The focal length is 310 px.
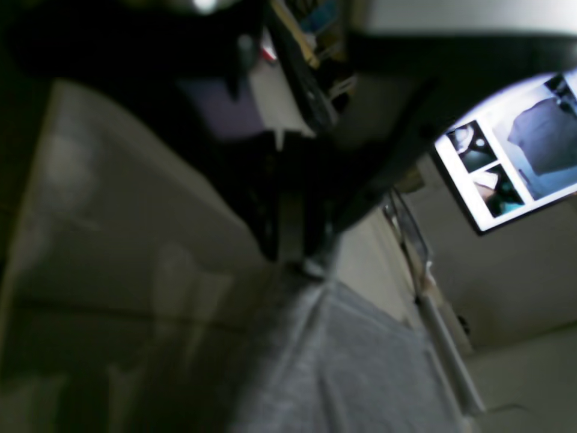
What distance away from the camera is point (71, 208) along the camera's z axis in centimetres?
11.4

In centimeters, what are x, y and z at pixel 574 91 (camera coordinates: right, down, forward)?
(58.6, -25.8, 63.7)

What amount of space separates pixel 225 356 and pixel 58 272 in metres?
0.071

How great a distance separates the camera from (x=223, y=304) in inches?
5.99

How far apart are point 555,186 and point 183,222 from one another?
2.591 feet

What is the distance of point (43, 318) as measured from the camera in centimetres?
9.2

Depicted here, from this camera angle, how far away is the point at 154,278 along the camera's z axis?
12.7 centimetres

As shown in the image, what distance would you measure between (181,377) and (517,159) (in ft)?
2.602

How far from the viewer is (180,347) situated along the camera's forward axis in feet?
0.400

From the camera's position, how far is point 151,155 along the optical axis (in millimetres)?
162

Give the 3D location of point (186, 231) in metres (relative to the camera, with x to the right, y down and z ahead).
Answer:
(-0.051, 0.008, 0.155)

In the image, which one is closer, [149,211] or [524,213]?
[149,211]

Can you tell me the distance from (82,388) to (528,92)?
86.5 centimetres

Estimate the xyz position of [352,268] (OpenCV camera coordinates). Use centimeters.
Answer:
(7.9, 6.6, 37.6)

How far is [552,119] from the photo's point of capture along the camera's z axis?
652mm

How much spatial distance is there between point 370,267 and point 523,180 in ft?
1.518

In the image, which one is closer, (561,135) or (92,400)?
(92,400)

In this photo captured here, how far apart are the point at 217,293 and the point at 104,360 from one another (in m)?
0.057

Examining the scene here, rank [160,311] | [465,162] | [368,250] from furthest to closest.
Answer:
[465,162] > [368,250] > [160,311]

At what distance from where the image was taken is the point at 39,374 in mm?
85

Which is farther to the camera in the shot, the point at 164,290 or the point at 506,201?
the point at 506,201

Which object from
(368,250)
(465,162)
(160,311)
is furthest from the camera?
(465,162)

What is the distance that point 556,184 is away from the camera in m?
0.652
